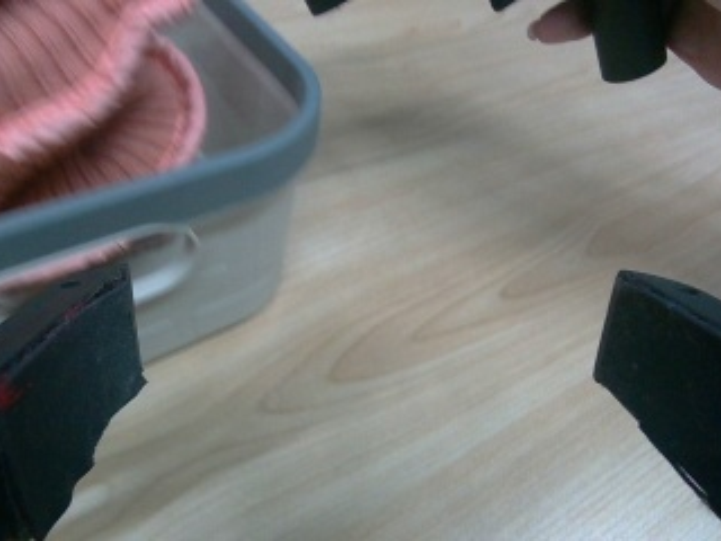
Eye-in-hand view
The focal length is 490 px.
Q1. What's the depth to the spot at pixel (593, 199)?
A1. 11.1 inches

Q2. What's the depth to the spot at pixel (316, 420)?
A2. 6.9 inches

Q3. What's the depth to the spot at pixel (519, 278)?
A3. 9.3 inches

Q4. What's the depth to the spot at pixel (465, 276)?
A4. 9.1 inches

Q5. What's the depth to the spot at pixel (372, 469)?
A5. 6.6 inches

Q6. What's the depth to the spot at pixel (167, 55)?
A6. 6.6 inches

